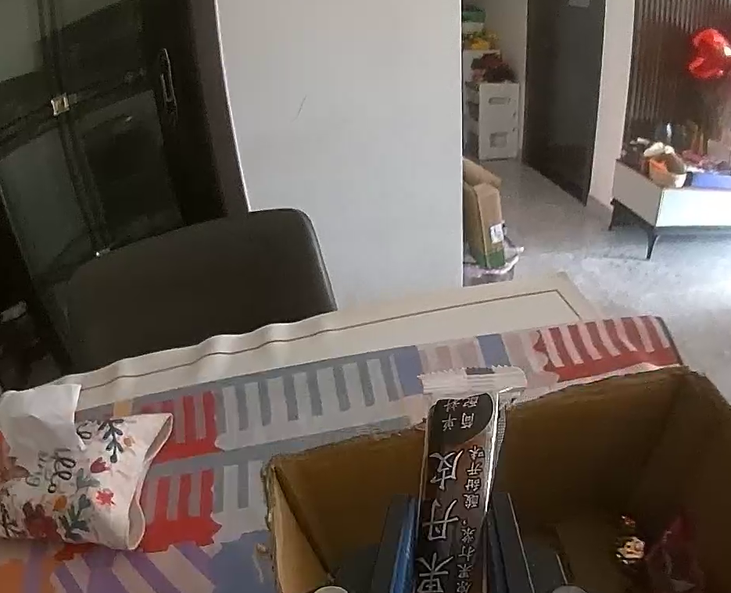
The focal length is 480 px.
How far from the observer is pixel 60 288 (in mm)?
1387

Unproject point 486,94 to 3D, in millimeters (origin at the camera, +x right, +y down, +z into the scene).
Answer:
(797, -1477, 3172)

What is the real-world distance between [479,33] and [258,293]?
12.203 ft

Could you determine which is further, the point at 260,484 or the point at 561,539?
the point at 260,484

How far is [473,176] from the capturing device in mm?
1435

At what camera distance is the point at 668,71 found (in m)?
1.893

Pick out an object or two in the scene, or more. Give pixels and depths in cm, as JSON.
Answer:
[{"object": "long brown-and-white snack bar", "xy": [455, 535], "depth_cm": 10.0}, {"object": "floral tissue pack", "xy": [64, 488], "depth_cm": 32.5}, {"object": "open cardboard box", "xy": [729, 434], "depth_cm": 19.1}]

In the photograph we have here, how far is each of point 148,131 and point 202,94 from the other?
237 millimetres

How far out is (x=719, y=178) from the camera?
70.97 inches

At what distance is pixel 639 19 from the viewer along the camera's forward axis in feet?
5.763

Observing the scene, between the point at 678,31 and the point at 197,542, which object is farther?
the point at 678,31

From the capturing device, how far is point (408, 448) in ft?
0.703

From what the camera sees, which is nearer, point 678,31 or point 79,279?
point 79,279

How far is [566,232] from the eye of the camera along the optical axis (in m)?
2.331

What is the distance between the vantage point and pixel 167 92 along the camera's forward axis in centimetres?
115.8

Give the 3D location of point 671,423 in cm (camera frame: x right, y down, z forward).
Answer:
(18.2, 7.1, 23.8)

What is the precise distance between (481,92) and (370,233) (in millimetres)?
2328

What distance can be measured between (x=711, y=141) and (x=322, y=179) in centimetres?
204.7
